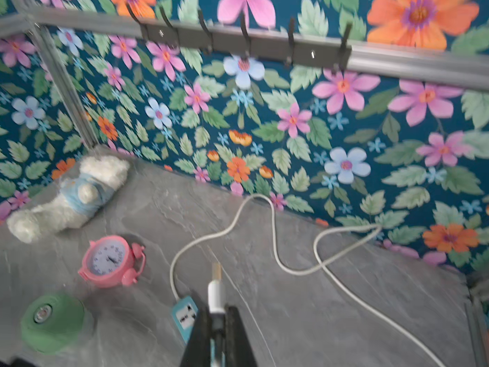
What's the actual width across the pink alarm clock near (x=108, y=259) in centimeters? 13.6
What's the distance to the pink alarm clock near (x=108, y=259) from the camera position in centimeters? 55.5
